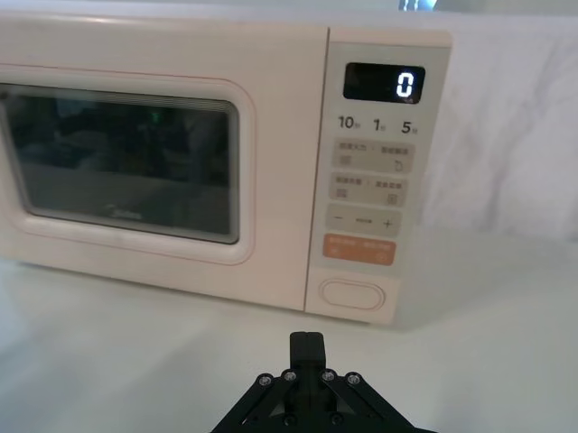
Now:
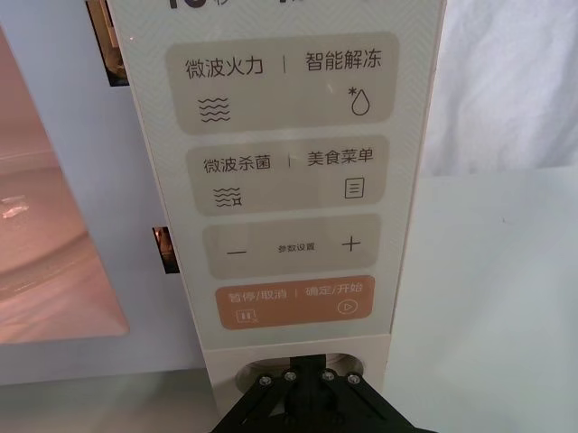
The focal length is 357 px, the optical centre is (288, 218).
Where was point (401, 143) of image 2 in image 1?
[413, 184]
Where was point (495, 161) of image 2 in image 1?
[530, 232]
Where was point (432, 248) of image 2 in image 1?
[450, 271]
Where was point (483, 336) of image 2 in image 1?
[466, 321]
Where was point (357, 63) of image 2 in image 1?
[399, 152]
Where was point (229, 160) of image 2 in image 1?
[346, 178]
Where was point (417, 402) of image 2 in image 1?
[413, 338]
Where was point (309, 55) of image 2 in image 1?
[383, 147]
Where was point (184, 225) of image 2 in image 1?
[321, 201]
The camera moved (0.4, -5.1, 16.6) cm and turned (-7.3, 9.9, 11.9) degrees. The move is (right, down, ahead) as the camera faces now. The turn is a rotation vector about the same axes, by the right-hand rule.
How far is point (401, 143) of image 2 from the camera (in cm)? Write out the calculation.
Same point in image 1: (413, 184)
Lens distortion: small
Corrected for the turn = (413, 184) rotated by (7.3, -9.9, -11.9) degrees = (336, 121)
Disparity in x = 336 − 401 = -65 px
Pixels from centre = 336 − 288 = 48 px
Depth = (focal length × move right − pixels from centre × move ahead) ÷ disparity = (357 × 0.4 − 48 × 16.6) ÷ (-65) = (142.8 − 796.8) ÷ (-65) = -654 ÷ (-65) = 10.1 cm
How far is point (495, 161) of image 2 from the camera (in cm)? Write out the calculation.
Same point in image 1: (530, 232)
Lens distortion: small
Corrected for the turn = (530, 232) rotated by (7.3, -9.9, -11.9) degrees = (445, 147)
Disparity in x = 445 − 495 = -50 px
Pixels from centre = 445 − 288 = 157 px
Depth = (focal length × move right − pixels from centre × move ahead) ÷ disparity = (357 × 0.4 − 157 × 16.6) ÷ (-50) = (142.8 − 2606.2) ÷ (-50) = -2463.4 ÷ (-50) = 49.3 cm
